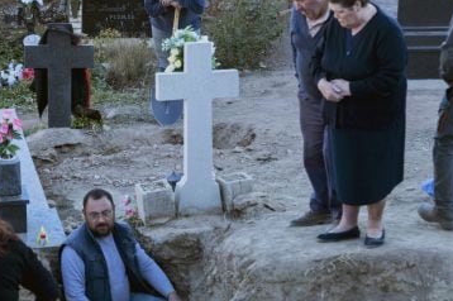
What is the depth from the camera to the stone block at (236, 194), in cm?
769.5
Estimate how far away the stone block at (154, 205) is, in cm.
760.9
